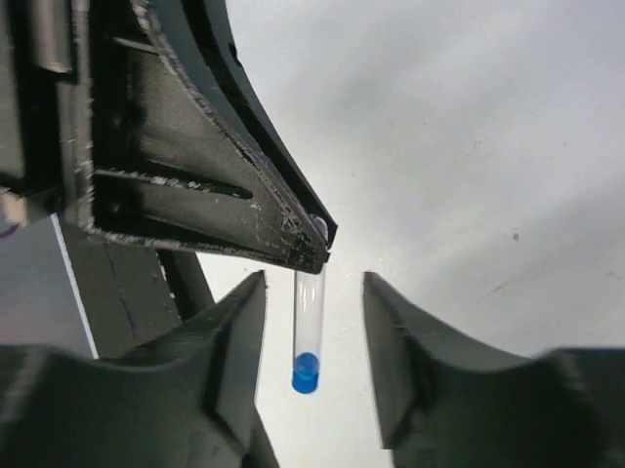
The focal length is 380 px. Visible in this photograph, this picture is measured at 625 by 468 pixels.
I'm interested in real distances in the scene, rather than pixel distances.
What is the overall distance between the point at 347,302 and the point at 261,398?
11.7 centimetres

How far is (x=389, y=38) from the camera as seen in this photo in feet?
0.97

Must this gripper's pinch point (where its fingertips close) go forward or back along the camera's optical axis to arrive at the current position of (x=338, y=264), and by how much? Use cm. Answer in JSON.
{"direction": "forward", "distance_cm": 15.5}

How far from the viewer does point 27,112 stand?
0.10 meters

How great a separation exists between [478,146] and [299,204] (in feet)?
0.62

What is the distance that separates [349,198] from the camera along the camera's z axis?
30.3 cm

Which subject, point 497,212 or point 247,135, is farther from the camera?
point 497,212

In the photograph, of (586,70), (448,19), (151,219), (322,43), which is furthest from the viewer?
(322,43)

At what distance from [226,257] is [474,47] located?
0.857ft

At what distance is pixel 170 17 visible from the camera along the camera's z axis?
0.349ft

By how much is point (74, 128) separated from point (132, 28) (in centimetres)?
3.3

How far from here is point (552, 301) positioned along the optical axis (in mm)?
246

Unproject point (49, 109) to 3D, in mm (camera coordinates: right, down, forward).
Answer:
(-78, -37, 110)

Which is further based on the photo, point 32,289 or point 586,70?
point 32,289

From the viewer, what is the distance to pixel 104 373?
4.1 centimetres

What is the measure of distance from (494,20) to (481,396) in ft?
0.97

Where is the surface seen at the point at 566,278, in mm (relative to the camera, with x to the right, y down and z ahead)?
(161, 27, 243)

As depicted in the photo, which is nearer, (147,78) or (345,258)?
(147,78)

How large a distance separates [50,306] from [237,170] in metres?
0.44

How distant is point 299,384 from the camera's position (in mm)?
172

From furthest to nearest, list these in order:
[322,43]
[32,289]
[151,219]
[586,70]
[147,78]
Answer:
[32,289] > [322,43] > [586,70] > [151,219] > [147,78]

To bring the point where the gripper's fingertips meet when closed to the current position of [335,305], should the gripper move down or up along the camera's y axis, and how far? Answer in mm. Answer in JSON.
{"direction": "down", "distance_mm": 38}

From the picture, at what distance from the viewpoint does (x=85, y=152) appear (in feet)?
0.37

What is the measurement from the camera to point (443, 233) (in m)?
0.27

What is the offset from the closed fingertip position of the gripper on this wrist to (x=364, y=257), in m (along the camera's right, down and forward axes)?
(0.038, 0.000, 0.147)

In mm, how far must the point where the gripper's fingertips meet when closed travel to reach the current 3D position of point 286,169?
44

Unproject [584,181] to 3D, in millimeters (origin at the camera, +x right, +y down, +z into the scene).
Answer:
(171, -35, 241)
